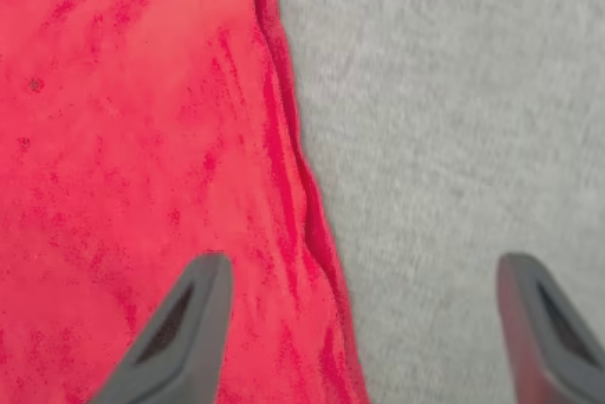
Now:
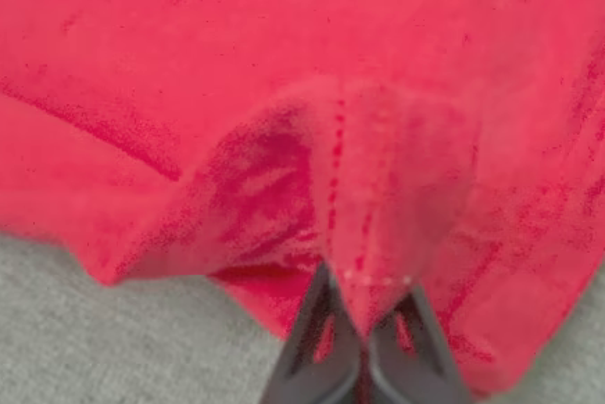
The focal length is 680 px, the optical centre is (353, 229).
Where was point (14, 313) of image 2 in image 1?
out of view
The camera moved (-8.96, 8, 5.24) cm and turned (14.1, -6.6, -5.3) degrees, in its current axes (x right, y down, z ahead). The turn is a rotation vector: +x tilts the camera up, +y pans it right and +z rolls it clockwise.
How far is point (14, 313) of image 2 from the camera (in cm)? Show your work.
Match in image 1: out of view, so can't triangulate
Depth by eye ~ 15.5 cm
